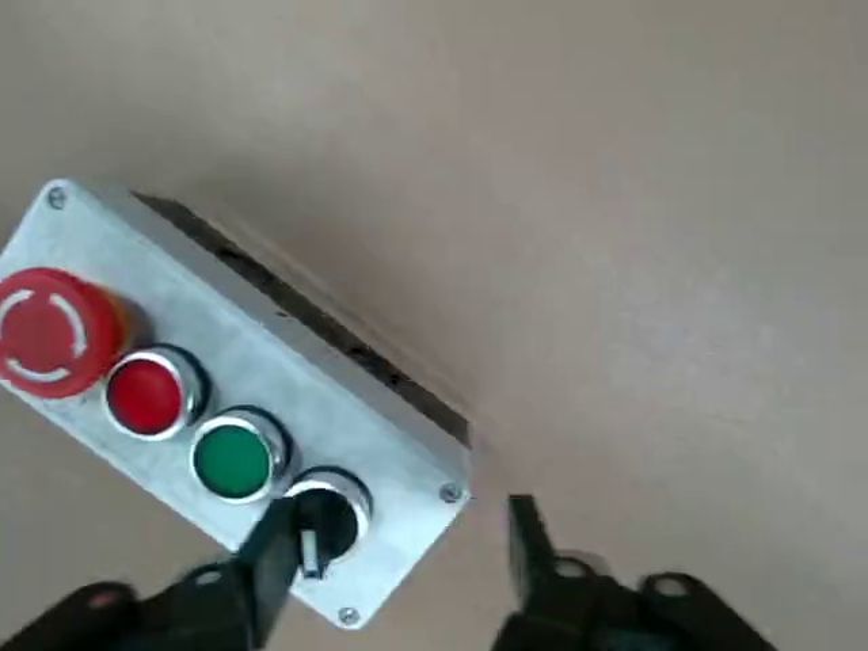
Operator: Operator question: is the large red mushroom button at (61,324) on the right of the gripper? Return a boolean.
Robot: False
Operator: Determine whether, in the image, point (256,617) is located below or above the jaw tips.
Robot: Below
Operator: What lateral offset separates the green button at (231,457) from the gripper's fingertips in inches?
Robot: Left by 2.1 inches
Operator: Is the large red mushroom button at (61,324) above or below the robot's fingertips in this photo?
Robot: Above
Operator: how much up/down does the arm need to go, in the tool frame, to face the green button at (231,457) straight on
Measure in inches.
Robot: Up by 0.6 inches
